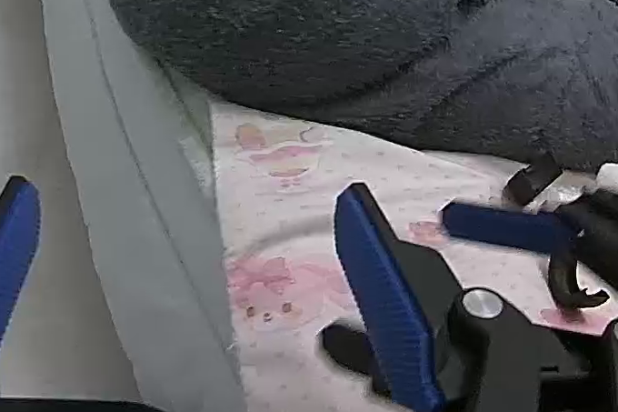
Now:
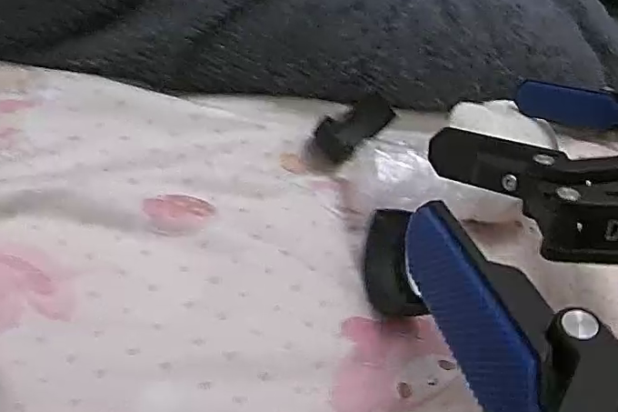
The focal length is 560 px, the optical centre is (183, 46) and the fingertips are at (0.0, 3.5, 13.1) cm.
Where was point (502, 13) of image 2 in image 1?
out of view
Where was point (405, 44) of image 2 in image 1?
[570, 117]
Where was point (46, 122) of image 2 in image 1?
[325, 165]
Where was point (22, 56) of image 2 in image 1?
[299, 112]
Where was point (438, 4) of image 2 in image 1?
[592, 87]
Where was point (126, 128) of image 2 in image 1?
[384, 172]
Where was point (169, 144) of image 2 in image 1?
[416, 185]
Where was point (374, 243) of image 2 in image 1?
[554, 260]
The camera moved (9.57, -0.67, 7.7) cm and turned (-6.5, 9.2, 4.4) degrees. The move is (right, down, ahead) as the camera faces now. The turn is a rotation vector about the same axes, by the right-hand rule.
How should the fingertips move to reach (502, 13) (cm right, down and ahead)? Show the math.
Same point in image 1: out of view, so can't triangulate
Depth ≈ 29.3 cm
Right of the camera ≈ 18.9 cm
Down from the camera ≈ -2.0 cm
From the fingertips = (right, down, depth) − fingertips = (18.9, -2.0, 29.3) − (0.0, 3.5, 13.1) = (18.9, -5.5, 16.2) cm
Between the fingers? no
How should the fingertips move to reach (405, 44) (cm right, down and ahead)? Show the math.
Same point in image 1: (570, 117)
Lens distortion: too large to triangulate
Depth ≈ 28.1 cm
Right of the camera ≈ 11.8 cm
Down from the camera ≈ -0.1 cm
From the fingertips = (right, down, depth) − fingertips = (11.8, -0.1, 28.1) − (0.0, 3.5, 13.1) = (11.8, -3.6, 15.0) cm
Between the fingers? no
